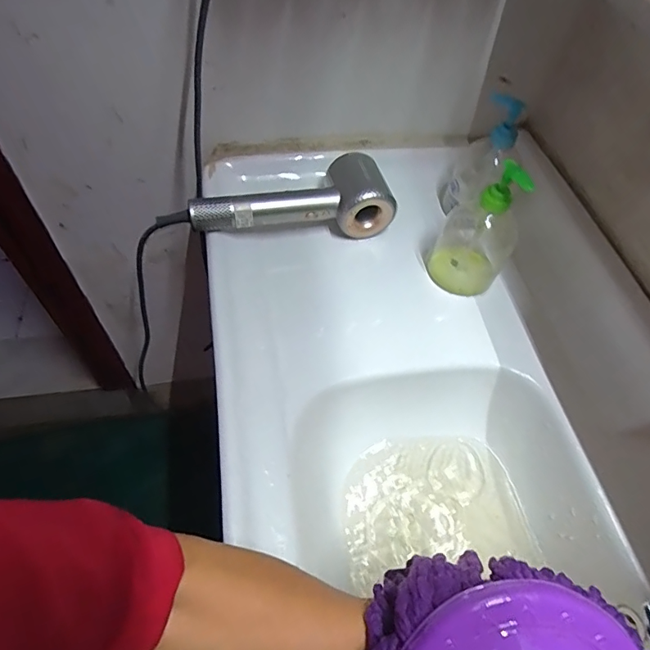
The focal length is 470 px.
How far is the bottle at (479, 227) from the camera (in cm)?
53.9
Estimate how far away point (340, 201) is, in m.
0.549
